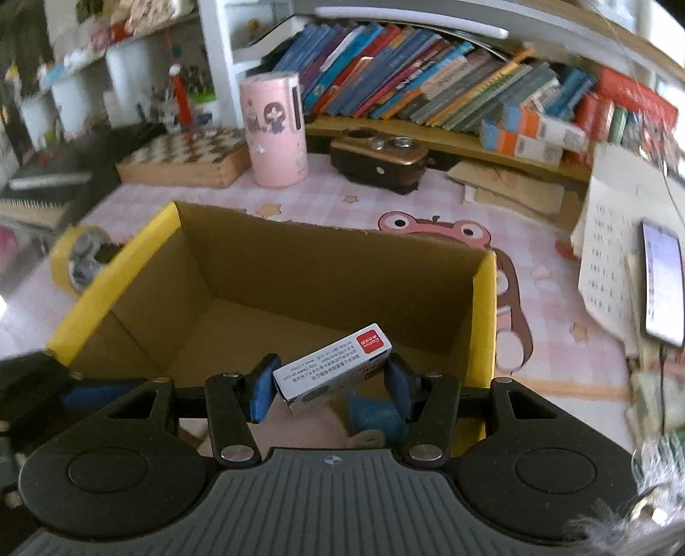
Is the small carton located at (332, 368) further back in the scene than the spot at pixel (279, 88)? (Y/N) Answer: N
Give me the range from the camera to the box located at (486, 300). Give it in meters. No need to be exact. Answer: 0.15 meters
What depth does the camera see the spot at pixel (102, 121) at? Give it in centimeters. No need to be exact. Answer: 77 centimeters
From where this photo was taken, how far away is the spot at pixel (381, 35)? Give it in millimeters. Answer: 418 millimeters
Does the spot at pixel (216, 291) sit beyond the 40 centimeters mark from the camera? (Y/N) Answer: N
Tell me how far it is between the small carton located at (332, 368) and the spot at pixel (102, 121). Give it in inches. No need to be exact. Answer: 46 inches
